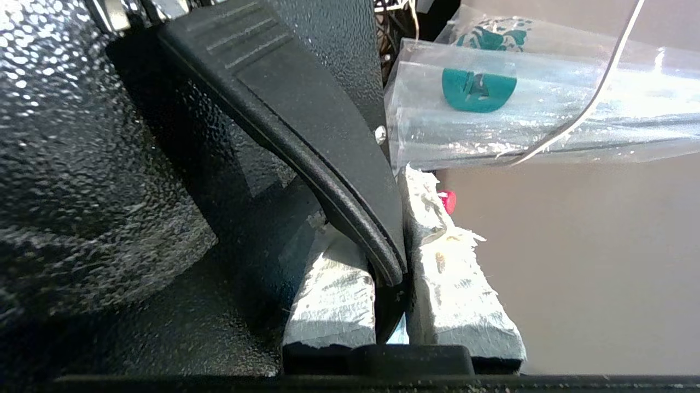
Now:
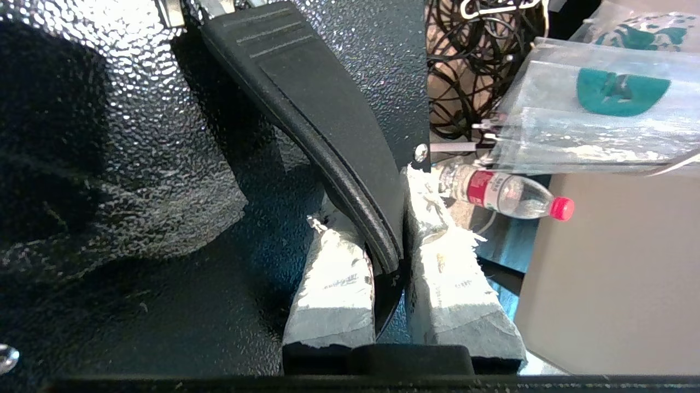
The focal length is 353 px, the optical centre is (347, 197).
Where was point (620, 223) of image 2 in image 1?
[495, 208]
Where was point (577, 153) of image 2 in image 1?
[450, 149]
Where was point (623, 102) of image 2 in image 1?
[482, 100]
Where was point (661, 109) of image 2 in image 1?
[512, 105]
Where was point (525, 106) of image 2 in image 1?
[399, 106]
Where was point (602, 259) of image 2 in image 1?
[484, 243]
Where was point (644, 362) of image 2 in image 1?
[525, 331]
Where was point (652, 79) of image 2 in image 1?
[503, 77]
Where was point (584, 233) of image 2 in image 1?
[468, 220]
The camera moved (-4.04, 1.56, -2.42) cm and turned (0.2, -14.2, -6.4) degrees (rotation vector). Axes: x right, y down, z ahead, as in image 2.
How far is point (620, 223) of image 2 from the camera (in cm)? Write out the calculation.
Same point in image 1: (495, 208)
Lens distortion: small
With the camera's turn undone = (495, 208) rotated by (-0.2, 14.2, 6.4) degrees = (610, 235)
Disparity in y = 235 - 223 = 12 px
Pixels from centre = 235 - 197 = 38 px
Depth = (focal length * move down - pixels from centre * move ahead) / disparity = (353 * 1.56 - 38 * (-2.42)) / 12 = (550.68 - (-91.96)) / 12 = 642.64 / 12 = 53.6 cm
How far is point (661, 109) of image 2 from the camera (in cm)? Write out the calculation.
Same point in image 1: (512, 105)
Lens distortion: too large to triangulate
Depth ~ 39.8 cm
